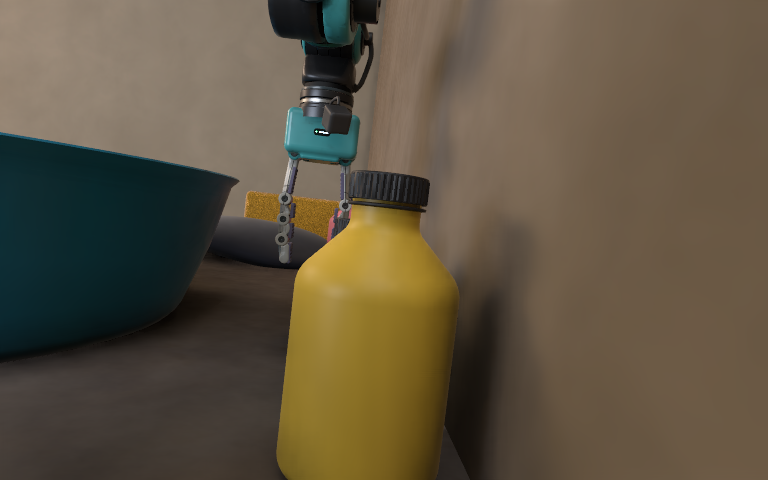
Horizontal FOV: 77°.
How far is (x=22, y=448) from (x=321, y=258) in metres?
0.203

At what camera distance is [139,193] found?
1.415ft

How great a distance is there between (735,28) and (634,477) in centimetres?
12.9

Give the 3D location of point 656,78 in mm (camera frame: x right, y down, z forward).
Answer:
(88, -52, 157)

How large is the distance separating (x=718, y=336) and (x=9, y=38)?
9.945 ft

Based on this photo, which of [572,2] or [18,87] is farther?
[18,87]

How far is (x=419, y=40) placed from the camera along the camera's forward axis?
32.63 inches

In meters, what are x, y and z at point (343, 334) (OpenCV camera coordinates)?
(-0.021, 0.049, 0.250)

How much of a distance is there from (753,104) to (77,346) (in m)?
0.518

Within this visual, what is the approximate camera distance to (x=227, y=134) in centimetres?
241.2

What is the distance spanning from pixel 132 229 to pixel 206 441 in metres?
0.221

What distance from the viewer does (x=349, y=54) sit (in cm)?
55.5

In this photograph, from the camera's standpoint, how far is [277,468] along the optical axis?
287 millimetres

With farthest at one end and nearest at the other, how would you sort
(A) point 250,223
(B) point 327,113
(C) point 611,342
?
(A) point 250,223
(B) point 327,113
(C) point 611,342

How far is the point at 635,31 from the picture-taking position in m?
0.173

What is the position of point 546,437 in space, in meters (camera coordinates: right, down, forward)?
(0.069, 0.084, 0.206)

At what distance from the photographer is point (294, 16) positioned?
1.481 feet

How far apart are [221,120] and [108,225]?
215.0 centimetres

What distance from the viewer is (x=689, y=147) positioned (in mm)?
138

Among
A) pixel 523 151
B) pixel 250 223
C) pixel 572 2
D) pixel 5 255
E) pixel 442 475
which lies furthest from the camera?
pixel 250 223

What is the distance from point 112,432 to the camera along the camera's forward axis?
0.307 metres

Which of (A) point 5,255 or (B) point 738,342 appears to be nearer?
(B) point 738,342

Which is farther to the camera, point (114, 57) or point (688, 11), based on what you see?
point (114, 57)
